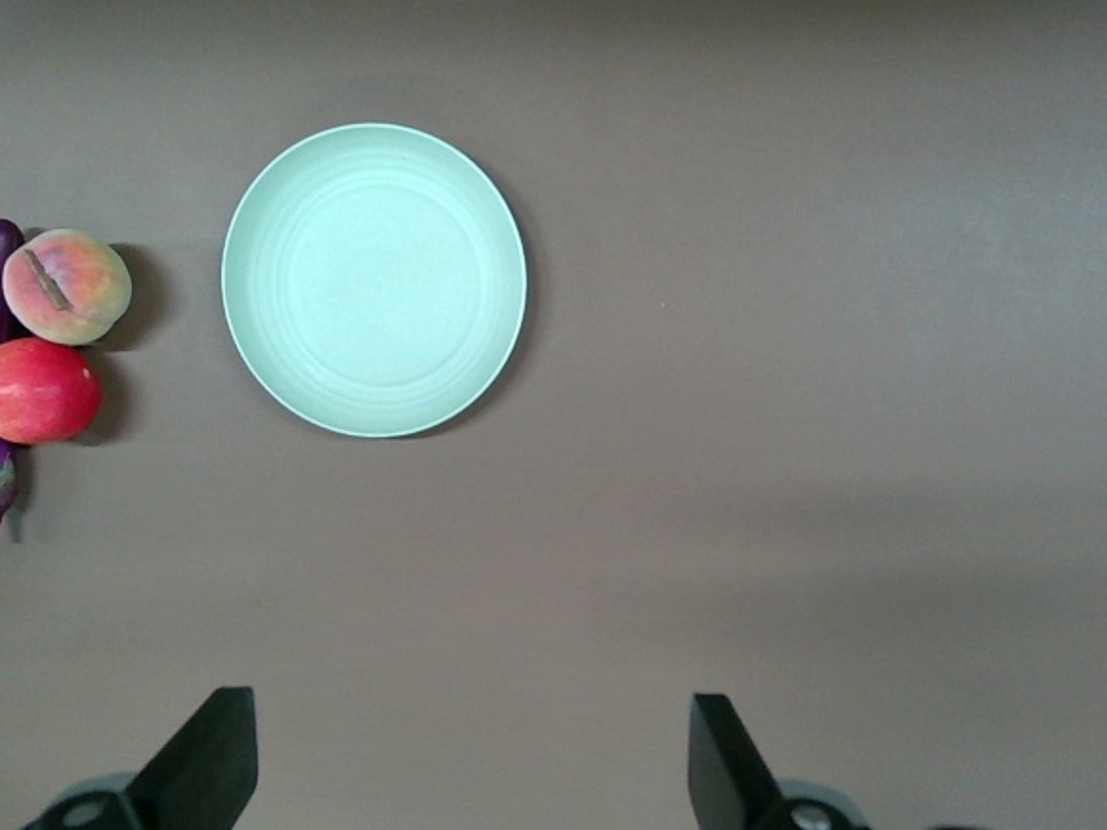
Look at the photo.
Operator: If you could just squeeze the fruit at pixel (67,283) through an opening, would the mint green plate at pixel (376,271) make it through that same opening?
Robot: No.
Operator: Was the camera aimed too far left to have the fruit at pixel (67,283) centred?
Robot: No.
